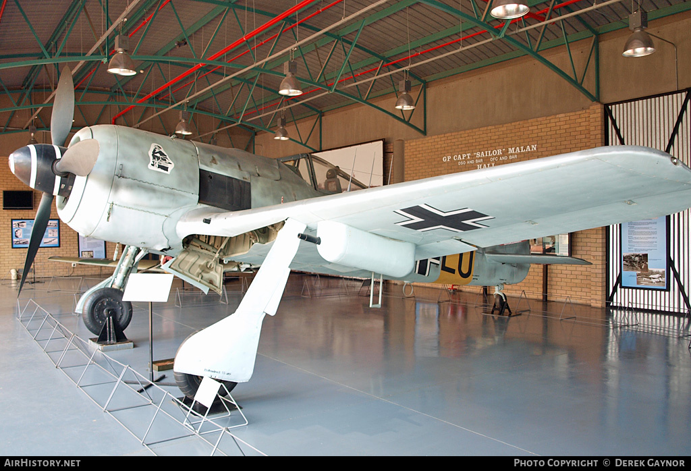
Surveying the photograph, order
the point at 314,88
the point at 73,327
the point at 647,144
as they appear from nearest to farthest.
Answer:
1. the point at 73,327
2. the point at 647,144
3. the point at 314,88

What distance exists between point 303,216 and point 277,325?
513cm

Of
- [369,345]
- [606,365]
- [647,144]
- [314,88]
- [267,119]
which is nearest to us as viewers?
[606,365]

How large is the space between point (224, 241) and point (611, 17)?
10.5 metres

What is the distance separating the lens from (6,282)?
59.9 feet

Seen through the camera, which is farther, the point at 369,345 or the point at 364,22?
the point at 364,22

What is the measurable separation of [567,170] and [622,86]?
10.2 m

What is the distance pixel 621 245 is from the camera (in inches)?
440

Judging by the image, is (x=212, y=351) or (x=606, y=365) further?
(x=606, y=365)

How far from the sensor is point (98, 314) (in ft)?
24.3

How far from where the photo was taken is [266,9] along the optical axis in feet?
39.9

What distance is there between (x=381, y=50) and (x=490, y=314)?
8.81 metres

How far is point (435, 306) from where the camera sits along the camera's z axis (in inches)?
451

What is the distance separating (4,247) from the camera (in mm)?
19953

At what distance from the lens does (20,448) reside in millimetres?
3473

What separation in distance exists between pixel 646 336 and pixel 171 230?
795 centimetres

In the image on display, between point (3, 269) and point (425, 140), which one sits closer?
point (425, 140)

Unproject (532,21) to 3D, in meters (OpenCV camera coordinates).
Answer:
(4.66, -5.33, 11.38)

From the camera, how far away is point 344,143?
61.3 feet

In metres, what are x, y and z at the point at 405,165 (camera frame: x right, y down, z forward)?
(2.12, -2.45, 16.06)

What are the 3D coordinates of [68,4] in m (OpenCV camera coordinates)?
(-7.19, -6.00, 11.86)

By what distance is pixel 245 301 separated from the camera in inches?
163

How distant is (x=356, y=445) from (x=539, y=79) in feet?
38.7
